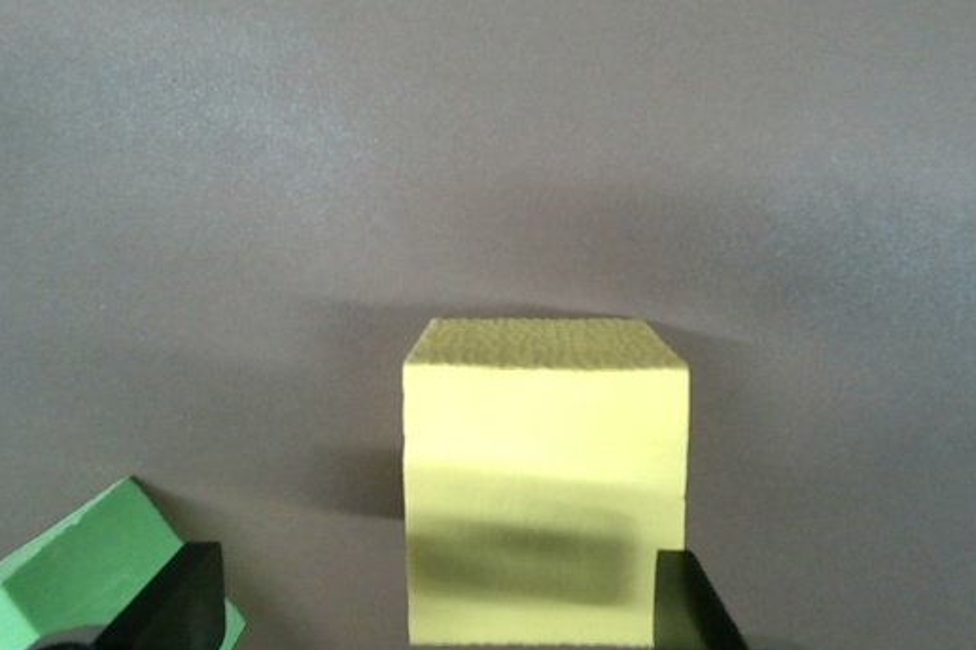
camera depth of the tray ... no tray visible
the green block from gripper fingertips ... 10 cm
